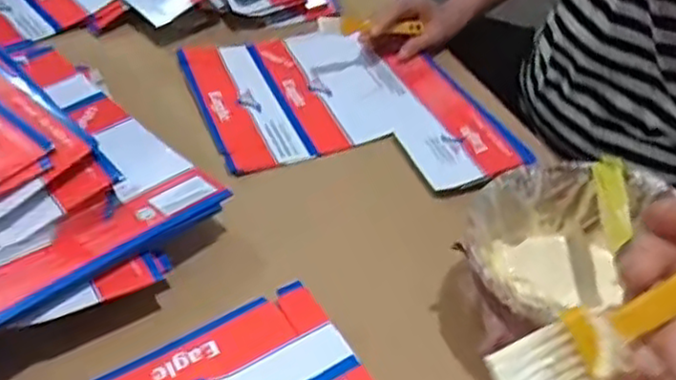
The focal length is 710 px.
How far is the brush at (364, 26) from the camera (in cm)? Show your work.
Edges: (318, 26), (424, 26)
Physical size across the view ~ 13.0 cm
Size in the image = 424 - 318 = 106 px
Distance = focal length * physical size / size in the image = 710 * 13.0 / 106 = 87.1 cm
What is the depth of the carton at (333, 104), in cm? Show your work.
Edges: (204, 120), (530, 149)
Physical size across the view ~ 37.5 cm
Size in the image = sqrt((530 - 204)**2 + (149 - 120)**2) = 327 px
Distance = focal length * physical size / size in the image = 710 * 37.5 / 327 = 81.4 cm
